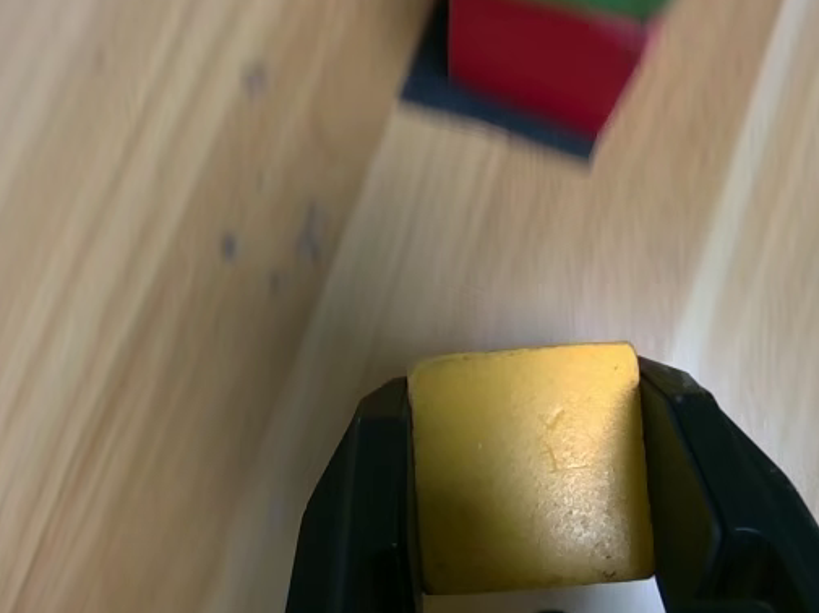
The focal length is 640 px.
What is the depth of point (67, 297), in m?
0.149
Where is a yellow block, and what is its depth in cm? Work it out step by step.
Position in the image: (532, 495)
Opposite edges: (521, 351), (539, 585)
Span in pixels = sqrt((539 - 521)^2 + (585 - 351)^2) = 235 px
Physical span ≈ 3.8 cm
Distance from the camera = focal length * physical span / span in pixels = 640 * 3.8 / 235 = 10.3 cm
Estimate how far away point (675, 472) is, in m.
0.093
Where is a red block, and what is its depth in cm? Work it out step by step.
Position in the image: (553, 62)
Opposite edges: (450, 37), (626, 83)
Span in pixels = sqrt((626 - 450)^2 + (83 - 37)^2) = 182 px
Physical span ≈ 4.0 cm
Distance from the camera = focal length * physical span / span in pixels = 640 * 4.0 / 182 = 14.1 cm
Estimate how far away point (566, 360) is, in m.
0.108
